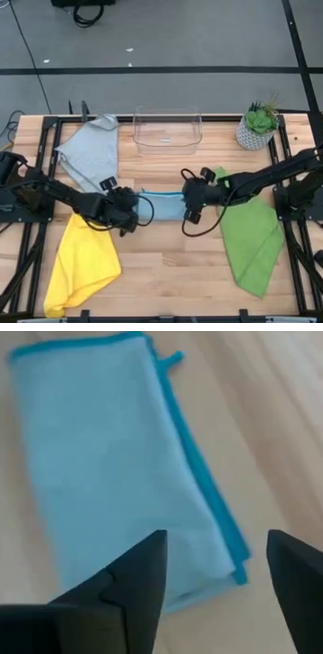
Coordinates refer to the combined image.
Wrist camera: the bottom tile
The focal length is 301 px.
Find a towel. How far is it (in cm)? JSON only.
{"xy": [112, 460], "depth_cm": 19.8}
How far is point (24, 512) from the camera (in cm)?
18.1
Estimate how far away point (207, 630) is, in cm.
16.8
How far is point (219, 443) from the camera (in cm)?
21.1
